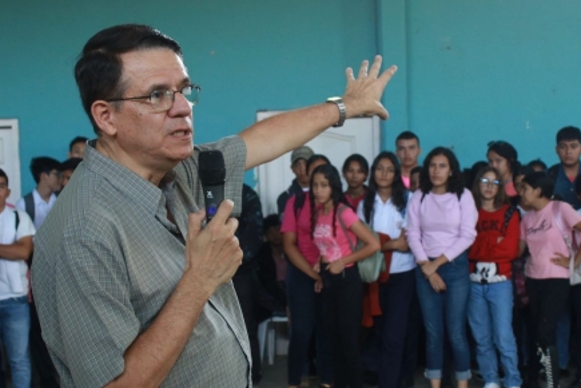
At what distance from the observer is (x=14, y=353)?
6369 millimetres

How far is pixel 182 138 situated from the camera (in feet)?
7.18

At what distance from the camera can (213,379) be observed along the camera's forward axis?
213cm

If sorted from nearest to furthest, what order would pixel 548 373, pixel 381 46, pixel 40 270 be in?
1. pixel 40 270
2. pixel 548 373
3. pixel 381 46

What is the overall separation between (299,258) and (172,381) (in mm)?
4432

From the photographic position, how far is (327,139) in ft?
30.6

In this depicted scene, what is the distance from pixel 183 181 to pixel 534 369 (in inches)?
202

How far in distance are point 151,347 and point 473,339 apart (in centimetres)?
571

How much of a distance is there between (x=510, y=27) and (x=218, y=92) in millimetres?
3315

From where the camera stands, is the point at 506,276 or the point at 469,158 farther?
the point at 469,158

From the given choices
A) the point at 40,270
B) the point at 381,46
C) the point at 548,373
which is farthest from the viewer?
the point at 381,46

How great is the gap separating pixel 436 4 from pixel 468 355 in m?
4.32

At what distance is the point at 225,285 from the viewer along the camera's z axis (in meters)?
2.33

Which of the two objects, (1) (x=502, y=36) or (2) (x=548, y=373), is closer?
(2) (x=548, y=373)

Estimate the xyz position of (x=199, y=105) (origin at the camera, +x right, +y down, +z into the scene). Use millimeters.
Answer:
(-985, -964, 9093)

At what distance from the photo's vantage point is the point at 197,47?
923 cm

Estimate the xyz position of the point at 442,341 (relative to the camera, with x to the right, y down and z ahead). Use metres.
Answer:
(1.22, 1.19, 6.60)

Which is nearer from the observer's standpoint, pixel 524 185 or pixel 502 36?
pixel 524 185

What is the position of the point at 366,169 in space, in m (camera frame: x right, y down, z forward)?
(0.65, -0.21, 7.06)

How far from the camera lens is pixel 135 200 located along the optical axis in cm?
210

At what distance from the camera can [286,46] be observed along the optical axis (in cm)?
924

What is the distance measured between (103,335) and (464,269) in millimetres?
4909

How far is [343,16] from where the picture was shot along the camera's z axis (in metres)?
9.25
